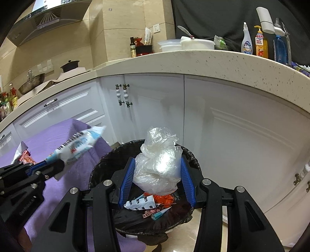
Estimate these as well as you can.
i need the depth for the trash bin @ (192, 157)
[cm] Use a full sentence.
The image puts the trash bin @ (192, 157) at a depth of 27.6 centimeters.
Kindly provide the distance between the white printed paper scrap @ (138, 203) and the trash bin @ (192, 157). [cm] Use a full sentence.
The distance of the white printed paper scrap @ (138, 203) from the trash bin @ (192, 157) is about 20.1 centimeters.
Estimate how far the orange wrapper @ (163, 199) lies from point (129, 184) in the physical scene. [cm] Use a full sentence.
The distance from point (129, 184) to the orange wrapper @ (163, 199) is 27.2 centimeters.
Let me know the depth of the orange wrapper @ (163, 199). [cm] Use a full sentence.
Measured from the camera, the orange wrapper @ (163, 199) is 30.4 centimeters away.
